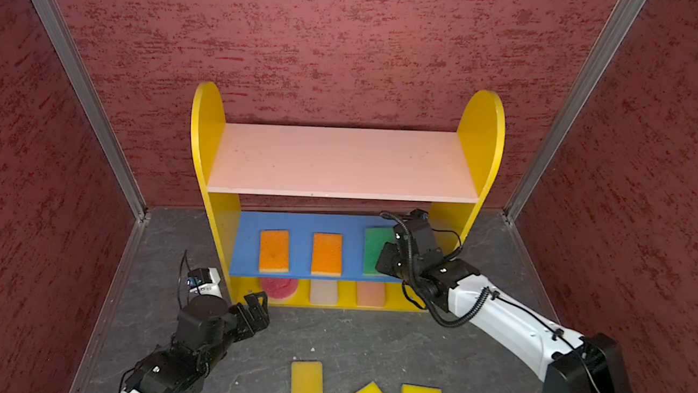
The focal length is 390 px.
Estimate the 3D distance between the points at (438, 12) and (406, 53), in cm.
9.9
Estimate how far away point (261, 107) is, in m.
0.992
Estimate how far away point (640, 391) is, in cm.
79.3
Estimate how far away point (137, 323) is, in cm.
98.0
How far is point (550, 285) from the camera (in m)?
1.085
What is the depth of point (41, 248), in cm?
81.3
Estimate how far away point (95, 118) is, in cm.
99.6
